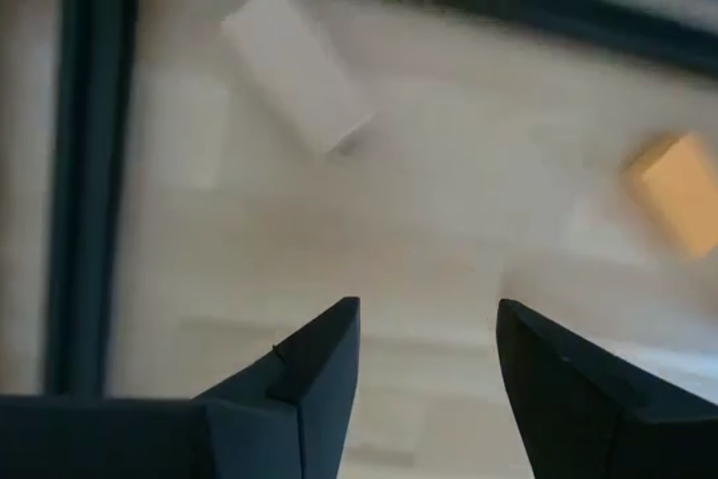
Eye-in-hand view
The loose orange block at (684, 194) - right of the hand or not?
yep
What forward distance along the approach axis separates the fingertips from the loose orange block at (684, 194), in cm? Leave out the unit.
12.9
